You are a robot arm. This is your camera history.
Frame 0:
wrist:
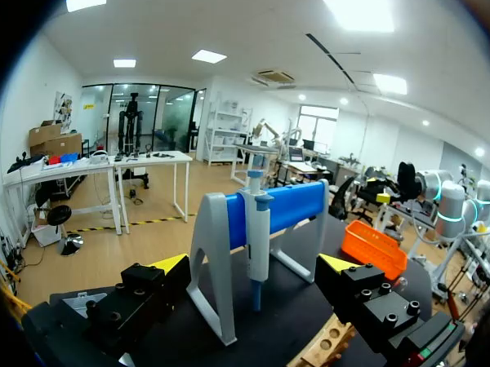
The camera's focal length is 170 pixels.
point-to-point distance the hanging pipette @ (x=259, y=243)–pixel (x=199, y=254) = 10 cm
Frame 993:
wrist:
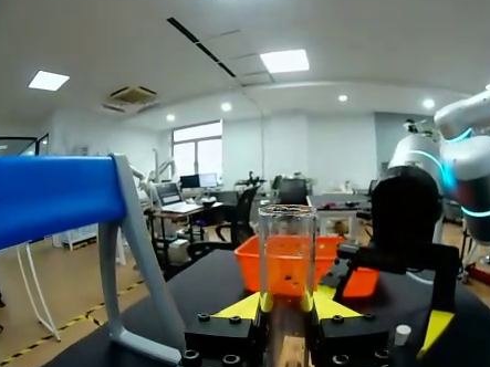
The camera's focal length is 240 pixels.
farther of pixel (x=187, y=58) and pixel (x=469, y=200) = pixel (x=187, y=58)
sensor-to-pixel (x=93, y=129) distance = 408 cm
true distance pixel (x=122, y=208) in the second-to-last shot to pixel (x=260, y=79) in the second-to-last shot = 434 cm
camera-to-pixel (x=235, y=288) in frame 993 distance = 48 cm
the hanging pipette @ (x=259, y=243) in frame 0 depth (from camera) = 20 cm
